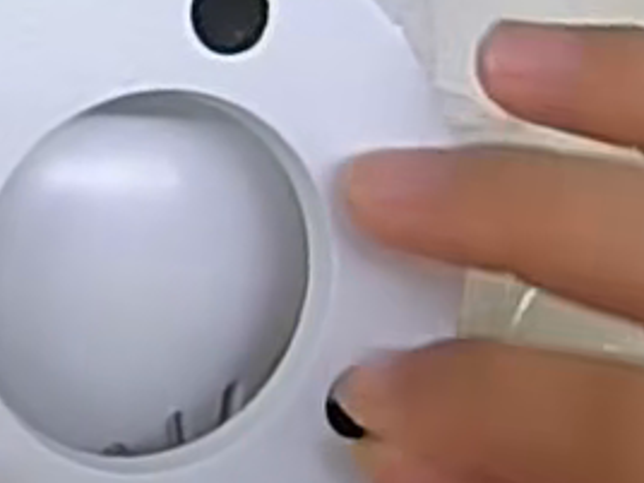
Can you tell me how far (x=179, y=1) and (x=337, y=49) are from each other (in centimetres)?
2.2

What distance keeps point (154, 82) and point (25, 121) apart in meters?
0.017

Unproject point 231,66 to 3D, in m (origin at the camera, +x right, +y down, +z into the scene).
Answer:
(-0.011, -0.021, 0.184)

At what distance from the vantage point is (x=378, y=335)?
0.655ft

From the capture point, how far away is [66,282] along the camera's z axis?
194 millimetres

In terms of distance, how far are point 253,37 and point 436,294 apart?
43 mm

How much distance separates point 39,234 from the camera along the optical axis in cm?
19.0

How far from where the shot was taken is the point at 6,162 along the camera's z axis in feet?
0.563

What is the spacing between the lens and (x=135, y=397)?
0.671 feet

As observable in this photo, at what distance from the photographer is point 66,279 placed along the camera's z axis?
7.64 inches

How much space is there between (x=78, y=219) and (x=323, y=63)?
36 millimetres

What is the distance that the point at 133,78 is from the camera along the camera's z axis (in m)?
0.178

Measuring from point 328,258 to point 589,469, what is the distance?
0.043 metres

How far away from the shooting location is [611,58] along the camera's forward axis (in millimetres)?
188

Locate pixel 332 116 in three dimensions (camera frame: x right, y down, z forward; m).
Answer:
(0.001, -0.015, 0.191)

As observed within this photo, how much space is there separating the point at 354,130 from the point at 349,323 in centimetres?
2.5

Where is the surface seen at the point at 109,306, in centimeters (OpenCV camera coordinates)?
(-2.8, 0.8, 19.9)

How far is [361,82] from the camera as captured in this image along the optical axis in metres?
0.192
